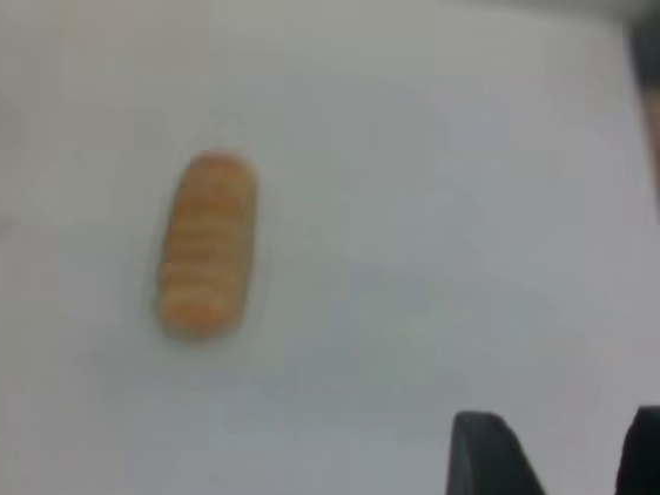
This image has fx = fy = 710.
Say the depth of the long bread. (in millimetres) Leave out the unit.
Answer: 483
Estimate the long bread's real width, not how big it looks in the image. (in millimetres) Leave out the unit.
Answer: 62
